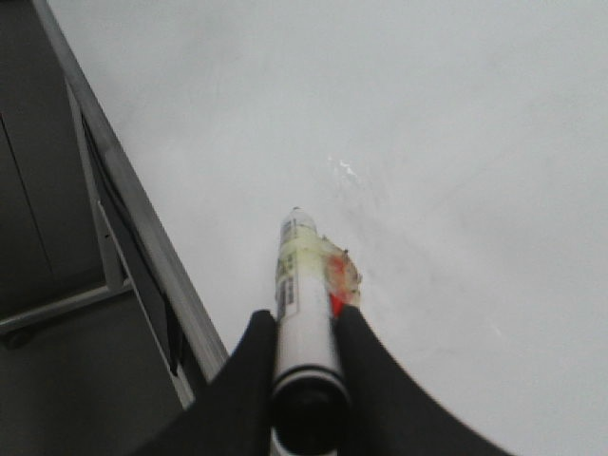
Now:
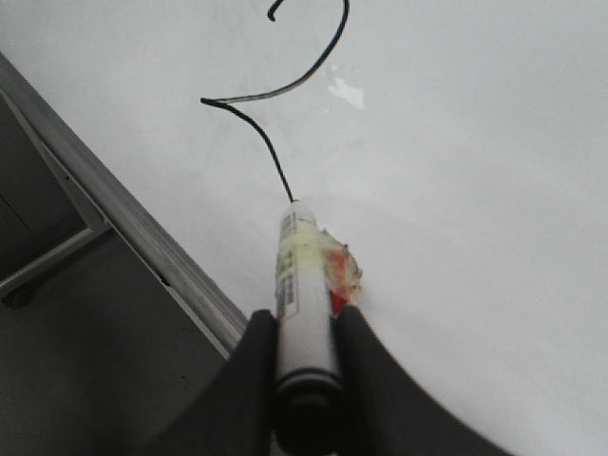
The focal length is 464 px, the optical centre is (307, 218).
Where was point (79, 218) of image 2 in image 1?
[102, 274]
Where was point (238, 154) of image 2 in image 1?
hidden
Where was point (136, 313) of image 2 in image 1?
[125, 384]
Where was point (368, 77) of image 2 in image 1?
[471, 293]
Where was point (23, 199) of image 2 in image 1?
[58, 246]
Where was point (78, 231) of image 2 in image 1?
[97, 286]
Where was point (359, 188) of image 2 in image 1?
[443, 392]
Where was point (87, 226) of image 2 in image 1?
[107, 284]
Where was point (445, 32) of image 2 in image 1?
[553, 281]
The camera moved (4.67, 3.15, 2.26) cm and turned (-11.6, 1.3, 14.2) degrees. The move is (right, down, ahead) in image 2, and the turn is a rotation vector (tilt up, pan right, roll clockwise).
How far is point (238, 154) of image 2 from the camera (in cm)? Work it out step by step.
Match in image 1: hidden, so can't triangulate
Estimated depth: about 23.9 cm
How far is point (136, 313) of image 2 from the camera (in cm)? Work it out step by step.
Match in image 1: (125, 384)
Lens distortion: small
Without the rotation = (125, 384) rotated by (11.6, -1.3, -14.2) degrees = (157, 324)
Parallax in x = 157 - 136 = 21 px
Pixels from centre = 157 - 307 = -150 px
Depth = (focal length * move right - pixels from centre * move ahead) / parallax = (464 * 4.67 - (-150) * 2.26) / 21 = (2166.88 - (-339)) / 21 = 2505.88 / 21 = 119.3 cm
